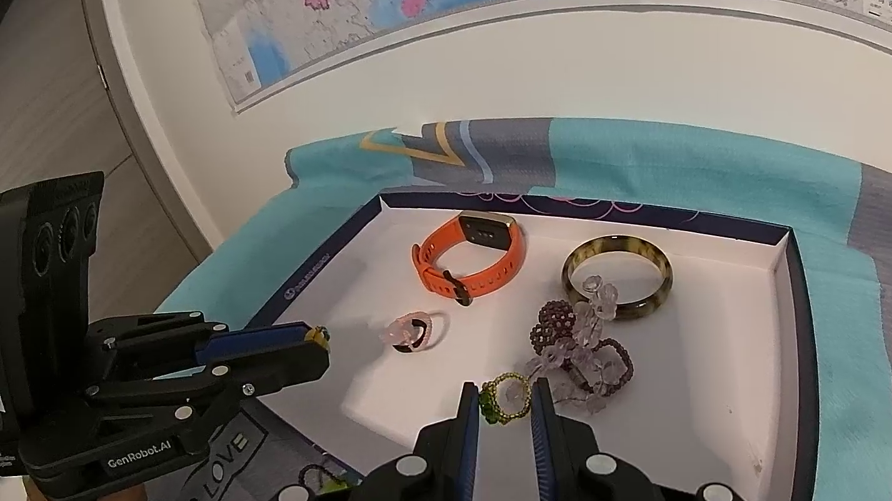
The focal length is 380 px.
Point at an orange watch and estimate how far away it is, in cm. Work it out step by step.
Location: (484, 229)
Endpoints: (425, 286), (518, 225)
Size in pixels = √((518 − 425)² + (286 − 225)²) = 111 px
Physical size ≈ 6.7 cm
Depth = focal length × physical size ÷ size in pixels = 380 × 6.7 ÷ 111 = 22.9 cm
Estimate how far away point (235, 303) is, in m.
0.297
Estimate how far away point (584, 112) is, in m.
0.285
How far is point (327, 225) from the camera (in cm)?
35.7
